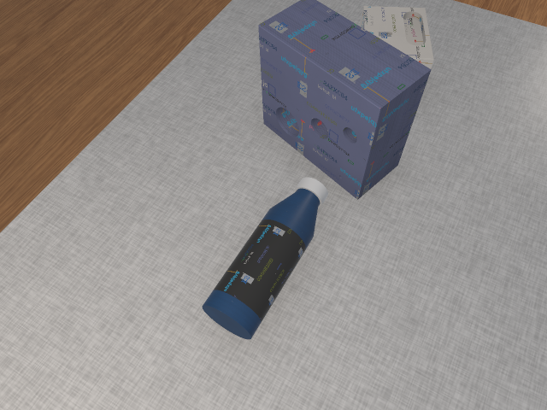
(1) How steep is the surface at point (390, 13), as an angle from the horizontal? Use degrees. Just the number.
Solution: 0
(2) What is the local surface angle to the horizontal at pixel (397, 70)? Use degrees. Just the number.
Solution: 0
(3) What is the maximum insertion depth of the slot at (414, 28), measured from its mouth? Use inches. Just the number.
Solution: 0.3
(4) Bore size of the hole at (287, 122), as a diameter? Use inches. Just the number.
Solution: 1.4
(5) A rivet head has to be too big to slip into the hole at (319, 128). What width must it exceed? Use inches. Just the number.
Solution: 0.9
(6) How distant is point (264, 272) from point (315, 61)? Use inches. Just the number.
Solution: 7.1
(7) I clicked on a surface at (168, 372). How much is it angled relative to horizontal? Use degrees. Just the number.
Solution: 0
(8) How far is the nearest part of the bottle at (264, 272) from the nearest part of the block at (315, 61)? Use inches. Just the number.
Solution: 1.2
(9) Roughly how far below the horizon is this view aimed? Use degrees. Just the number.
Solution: 58
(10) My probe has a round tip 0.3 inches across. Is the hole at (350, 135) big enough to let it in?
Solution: yes
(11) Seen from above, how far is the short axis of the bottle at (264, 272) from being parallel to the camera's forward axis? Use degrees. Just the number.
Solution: 60
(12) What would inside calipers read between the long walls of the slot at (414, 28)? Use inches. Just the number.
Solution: 0.8
